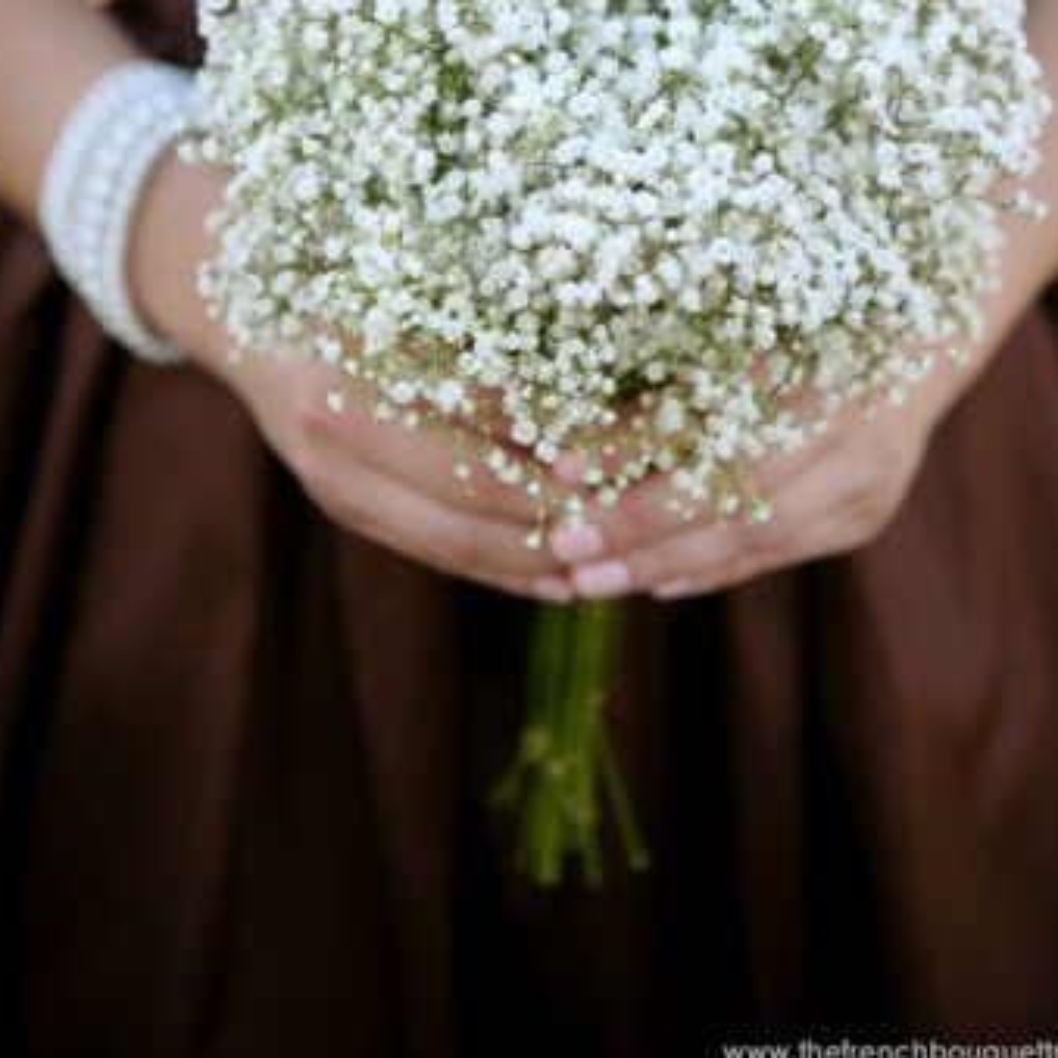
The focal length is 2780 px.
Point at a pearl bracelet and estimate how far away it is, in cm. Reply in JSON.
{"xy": [113, 188], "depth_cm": 80.4}
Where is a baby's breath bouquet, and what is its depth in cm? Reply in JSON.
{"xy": [600, 132], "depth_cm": 64.9}
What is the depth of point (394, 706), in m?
0.84
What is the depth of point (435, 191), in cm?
65.5
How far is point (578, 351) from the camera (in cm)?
65.3
